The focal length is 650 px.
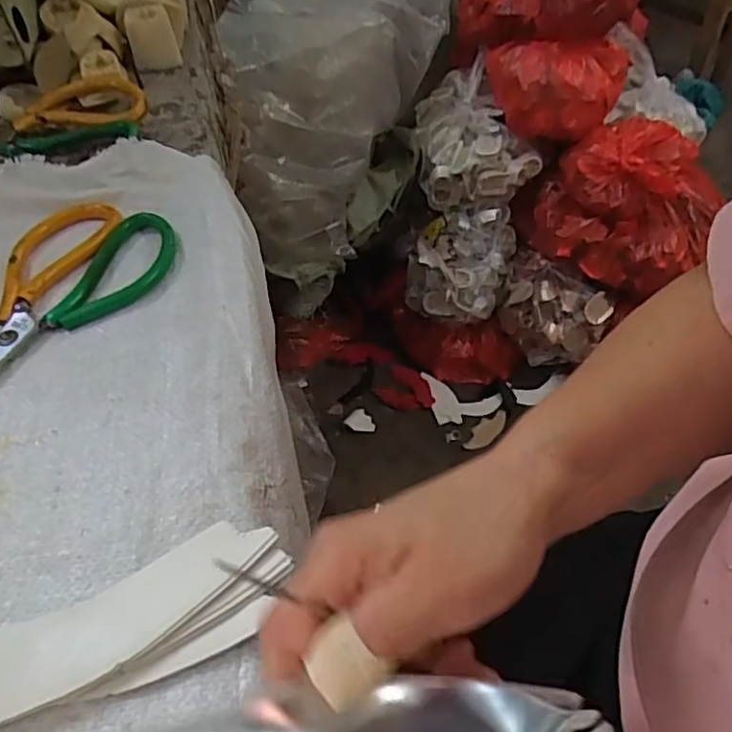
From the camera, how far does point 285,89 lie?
0.956 meters

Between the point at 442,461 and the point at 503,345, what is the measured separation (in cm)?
23.8

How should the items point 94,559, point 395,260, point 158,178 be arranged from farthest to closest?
point 395,260 > point 158,178 > point 94,559

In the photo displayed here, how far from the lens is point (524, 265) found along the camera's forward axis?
1.157m

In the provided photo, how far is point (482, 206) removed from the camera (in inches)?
44.14

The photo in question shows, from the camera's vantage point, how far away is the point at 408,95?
3.643ft

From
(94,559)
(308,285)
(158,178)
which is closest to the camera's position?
(94,559)

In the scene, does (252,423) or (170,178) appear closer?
(252,423)

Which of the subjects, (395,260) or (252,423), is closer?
(252,423)

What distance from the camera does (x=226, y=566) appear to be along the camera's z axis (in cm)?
29.3

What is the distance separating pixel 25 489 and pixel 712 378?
33.2cm

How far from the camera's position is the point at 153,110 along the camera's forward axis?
0.541m

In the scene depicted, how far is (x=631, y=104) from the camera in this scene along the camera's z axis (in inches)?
45.04

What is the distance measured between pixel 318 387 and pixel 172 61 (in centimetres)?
73.1

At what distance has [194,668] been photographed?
27.5 cm

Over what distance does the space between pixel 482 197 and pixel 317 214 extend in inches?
11.27

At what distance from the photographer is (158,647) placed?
0.274m

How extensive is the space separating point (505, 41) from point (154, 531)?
100.9cm

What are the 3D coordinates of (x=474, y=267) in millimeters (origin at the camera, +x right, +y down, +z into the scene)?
(189, -170, 1127)

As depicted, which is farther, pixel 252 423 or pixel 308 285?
pixel 308 285

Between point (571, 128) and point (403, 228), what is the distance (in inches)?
13.35

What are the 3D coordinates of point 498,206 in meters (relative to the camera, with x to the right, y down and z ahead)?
(0.230, -0.277, 1.128)

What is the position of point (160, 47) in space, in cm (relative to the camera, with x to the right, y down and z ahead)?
(-17.6, -27.4, 56.5)
